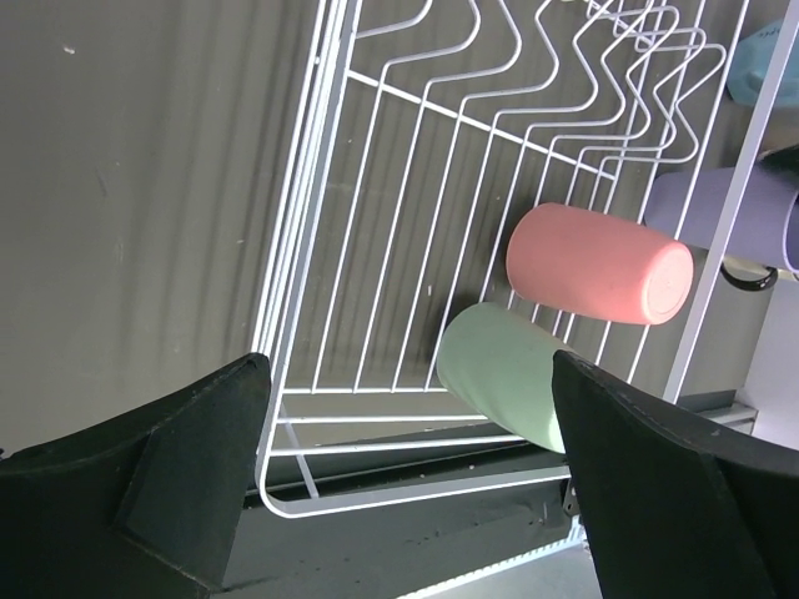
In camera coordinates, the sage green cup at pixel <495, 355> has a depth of 31.6 cm.
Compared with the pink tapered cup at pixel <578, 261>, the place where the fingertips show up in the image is lower.
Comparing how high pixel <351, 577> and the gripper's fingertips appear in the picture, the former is lower.
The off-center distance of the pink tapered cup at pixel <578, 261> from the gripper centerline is 10.9 cm right.
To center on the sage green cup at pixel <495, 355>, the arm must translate right.
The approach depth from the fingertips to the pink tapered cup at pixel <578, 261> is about 14.2 cm.
